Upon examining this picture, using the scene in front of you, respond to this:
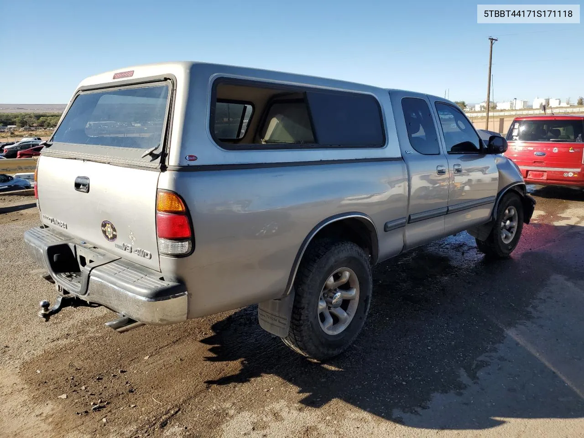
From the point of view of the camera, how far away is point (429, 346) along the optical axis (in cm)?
351

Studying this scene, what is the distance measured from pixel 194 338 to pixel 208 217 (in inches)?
64.4

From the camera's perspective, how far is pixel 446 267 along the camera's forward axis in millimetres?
5480

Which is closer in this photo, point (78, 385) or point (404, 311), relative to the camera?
point (78, 385)

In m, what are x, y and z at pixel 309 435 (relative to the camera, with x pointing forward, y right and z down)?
(2.52, 0.10, 1.27)

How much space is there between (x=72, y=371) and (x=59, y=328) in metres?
0.82

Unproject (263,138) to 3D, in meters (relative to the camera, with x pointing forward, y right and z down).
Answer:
(4.09, -0.27, -0.76)

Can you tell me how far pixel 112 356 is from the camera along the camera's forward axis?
3.34 meters

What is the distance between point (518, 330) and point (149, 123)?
346 centimetres

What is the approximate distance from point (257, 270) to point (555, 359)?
244 cm

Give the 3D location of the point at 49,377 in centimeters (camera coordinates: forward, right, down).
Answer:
(306, -173, 113)

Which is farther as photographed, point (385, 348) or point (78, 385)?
point (385, 348)

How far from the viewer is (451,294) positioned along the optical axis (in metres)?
4.59

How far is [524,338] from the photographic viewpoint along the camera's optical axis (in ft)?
11.9

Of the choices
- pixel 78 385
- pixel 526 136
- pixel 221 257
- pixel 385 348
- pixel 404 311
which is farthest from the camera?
pixel 526 136

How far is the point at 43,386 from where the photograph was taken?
9.70ft

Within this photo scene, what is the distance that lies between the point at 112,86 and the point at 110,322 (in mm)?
1755

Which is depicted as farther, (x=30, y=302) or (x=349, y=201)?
(x=30, y=302)

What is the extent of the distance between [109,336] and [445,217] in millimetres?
3439

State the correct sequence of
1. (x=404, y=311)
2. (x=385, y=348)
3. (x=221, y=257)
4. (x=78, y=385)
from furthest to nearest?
1. (x=404, y=311)
2. (x=385, y=348)
3. (x=78, y=385)
4. (x=221, y=257)

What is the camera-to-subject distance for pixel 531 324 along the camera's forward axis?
389 cm

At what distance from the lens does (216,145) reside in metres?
2.53

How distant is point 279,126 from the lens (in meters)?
3.78
